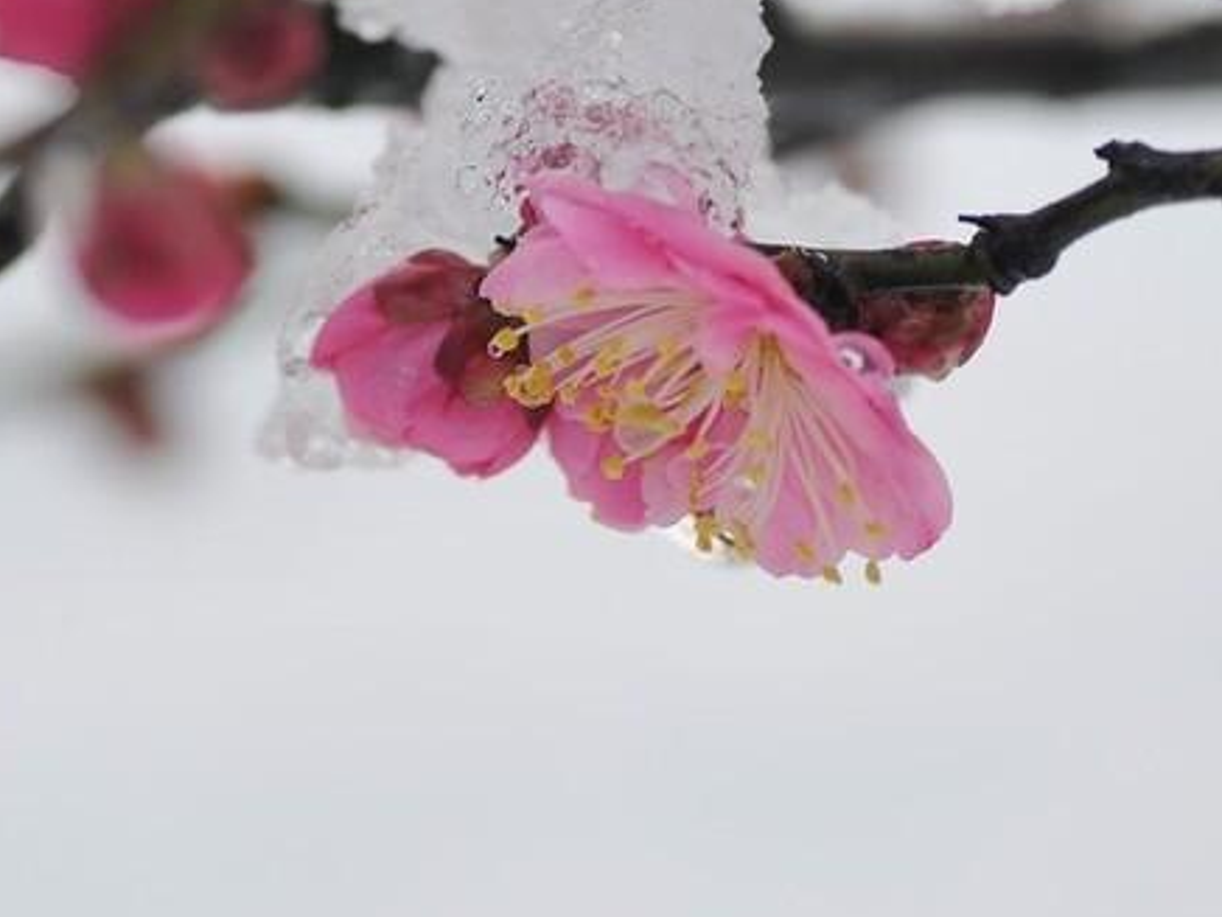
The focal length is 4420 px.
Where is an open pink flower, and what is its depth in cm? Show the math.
Pixel: (707, 391)
Opposite edges: (517, 242), (920, 551)
Apparent size = sqrt((920 - 517)**2 + (551 - 242)**2) = 508 px
Real size ~ 2.5 cm
Distance = focal length * real size / apparent size = 4420 * 2.5 / 508 = 21.8 cm
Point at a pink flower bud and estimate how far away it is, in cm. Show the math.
Pixel: (427, 365)
Opposite edges: (365, 287), (505, 466)
Apparent size = sqrt((505 - 365)**2 + (466 - 287)**2) = 227 px
Real size ~ 1.1 cm
Distance = focal length * real size / apparent size = 4420 * 1.1 / 227 = 21.4 cm
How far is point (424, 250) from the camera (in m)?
0.208
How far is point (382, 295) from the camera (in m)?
0.207
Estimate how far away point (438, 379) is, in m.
0.208
